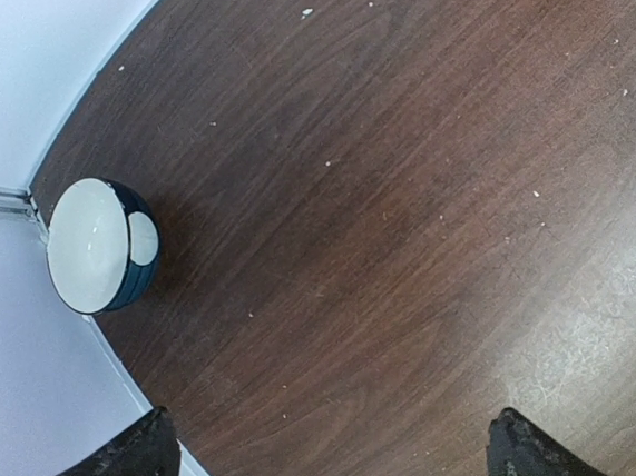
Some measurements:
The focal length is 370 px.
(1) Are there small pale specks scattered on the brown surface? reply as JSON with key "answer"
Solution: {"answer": "yes"}
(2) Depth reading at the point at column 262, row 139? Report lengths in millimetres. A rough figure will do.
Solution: 291
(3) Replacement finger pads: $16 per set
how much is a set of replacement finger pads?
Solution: $16 per set
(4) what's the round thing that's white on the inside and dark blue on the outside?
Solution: a small bowl or cup
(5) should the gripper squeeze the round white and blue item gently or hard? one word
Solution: Gently
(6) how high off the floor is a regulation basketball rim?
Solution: A regulation basketball rim is 10 feet (about 3.05 m) off the floor.
